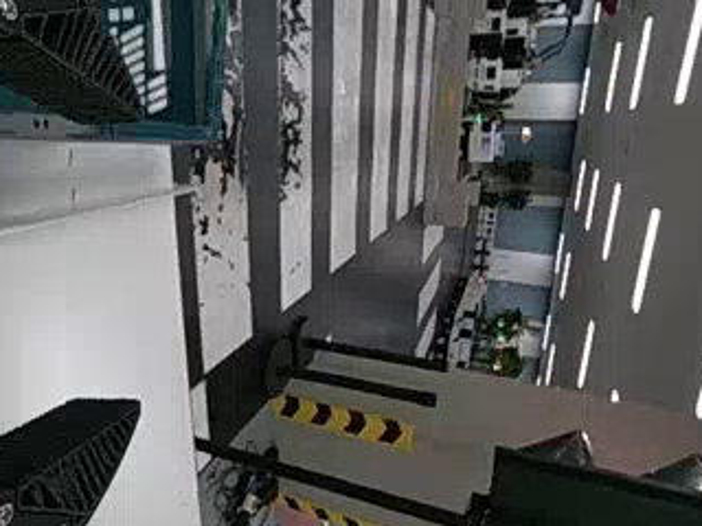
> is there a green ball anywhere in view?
No, none in view.
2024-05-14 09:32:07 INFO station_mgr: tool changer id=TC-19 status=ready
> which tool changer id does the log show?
TC-19
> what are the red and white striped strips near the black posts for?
The striped strips are yellow and black, not red and white, and they look like hazard markings.
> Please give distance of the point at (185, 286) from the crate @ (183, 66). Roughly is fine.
The distance is about 1.5 m.
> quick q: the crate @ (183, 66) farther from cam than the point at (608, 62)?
no
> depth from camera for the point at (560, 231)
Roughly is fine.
Roughly 14.3 m.
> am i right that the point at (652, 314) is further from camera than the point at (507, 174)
no
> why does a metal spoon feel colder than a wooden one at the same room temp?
Metal conducts heat away from your hand faster than wood does.
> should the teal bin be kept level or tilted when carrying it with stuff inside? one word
Level
